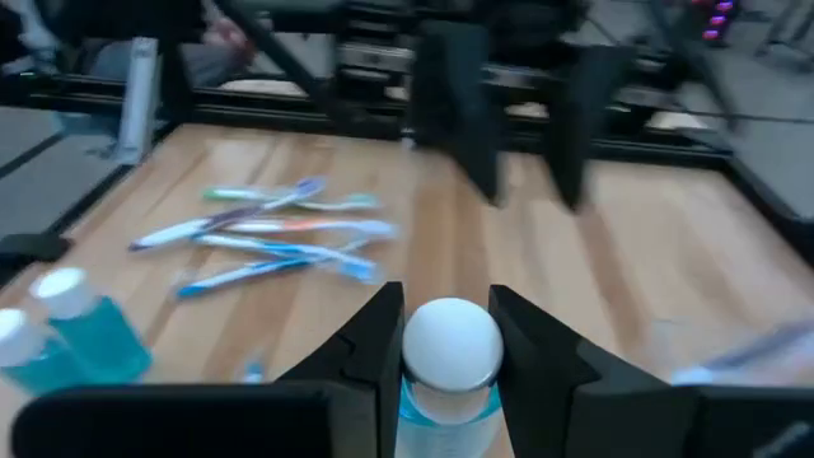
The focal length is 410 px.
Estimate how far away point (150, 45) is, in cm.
48.3
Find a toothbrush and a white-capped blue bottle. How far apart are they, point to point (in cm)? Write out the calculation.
Toothbrush: at (309, 186), depth ≈ 41.7 cm
White-capped blue bottle: at (89, 319), depth ≈ 23.8 cm
Difference across the image ≈ 13.0 cm
Depth difference = 41.7 - 23.8 = 17.9 cm
Total distance = √(difference across the image² + depth difference²) = √(13.0² + 17.9²) = 22.1 cm
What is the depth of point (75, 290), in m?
0.227
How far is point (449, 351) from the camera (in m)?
0.085
